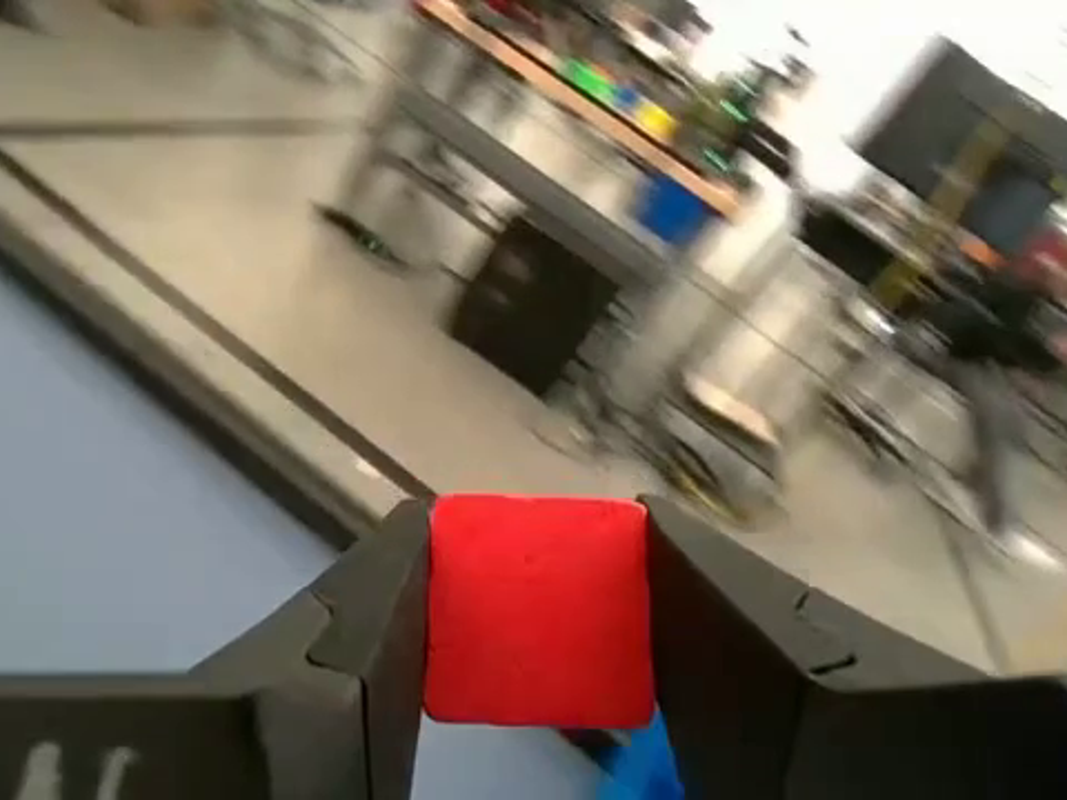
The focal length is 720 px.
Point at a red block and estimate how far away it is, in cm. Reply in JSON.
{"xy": [539, 596], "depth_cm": 9.2}
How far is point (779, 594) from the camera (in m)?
0.072
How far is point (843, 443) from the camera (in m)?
3.680
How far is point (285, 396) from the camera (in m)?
1.804
